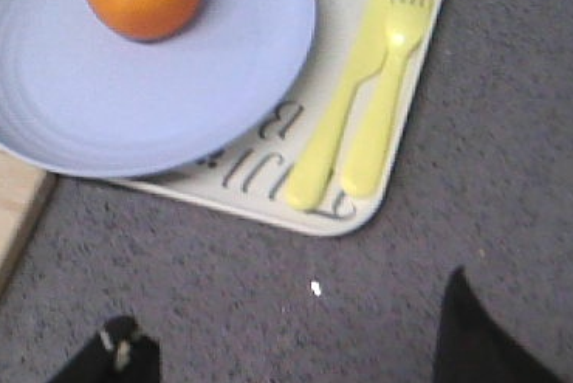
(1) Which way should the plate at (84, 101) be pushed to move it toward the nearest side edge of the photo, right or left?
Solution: Left
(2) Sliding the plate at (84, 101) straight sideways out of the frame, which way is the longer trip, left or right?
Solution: Right
